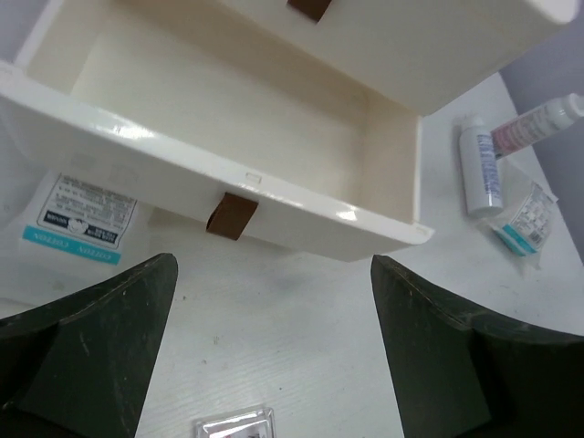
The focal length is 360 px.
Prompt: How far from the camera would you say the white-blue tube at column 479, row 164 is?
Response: 496 mm

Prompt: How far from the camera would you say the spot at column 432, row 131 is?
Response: 527 mm

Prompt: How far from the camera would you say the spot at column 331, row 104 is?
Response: 320 mm

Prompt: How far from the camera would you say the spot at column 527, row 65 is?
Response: 689 mm

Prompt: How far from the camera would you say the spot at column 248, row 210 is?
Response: 207 mm

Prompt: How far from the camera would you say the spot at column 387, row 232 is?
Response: 228 mm

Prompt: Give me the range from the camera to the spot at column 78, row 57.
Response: 221 mm

